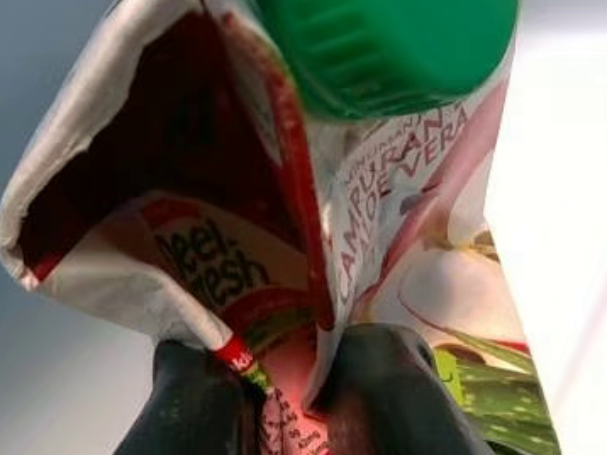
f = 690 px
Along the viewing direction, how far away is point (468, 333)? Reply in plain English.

In this image, the depth of point (468, 333) is roughly 13.5 centimeters.

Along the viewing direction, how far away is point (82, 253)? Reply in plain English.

In this image, the depth of point (82, 253) is roughly 7.6 centimeters.

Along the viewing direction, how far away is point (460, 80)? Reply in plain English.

In this image, the depth of point (460, 80) is roughly 6.9 centimeters.

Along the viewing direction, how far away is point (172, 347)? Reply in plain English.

In this image, the depth of point (172, 347) is roughly 8.8 centimeters.

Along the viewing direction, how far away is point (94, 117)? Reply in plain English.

In this image, the depth of point (94, 117) is roughly 6.2 centimeters.

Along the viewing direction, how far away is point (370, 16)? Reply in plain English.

In this image, the depth of point (370, 16) is roughly 6.3 centimeters.

